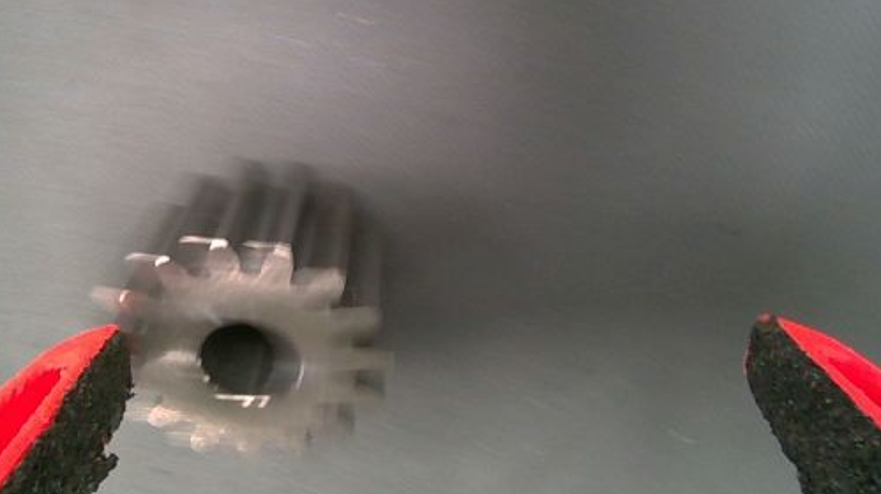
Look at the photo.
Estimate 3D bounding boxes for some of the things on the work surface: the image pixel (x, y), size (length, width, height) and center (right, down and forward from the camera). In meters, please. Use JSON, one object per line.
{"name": "metal gear", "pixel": [253, 321], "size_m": [0.061, 0.039, 0.026], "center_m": [-0.031, 0.021, 0.116]}

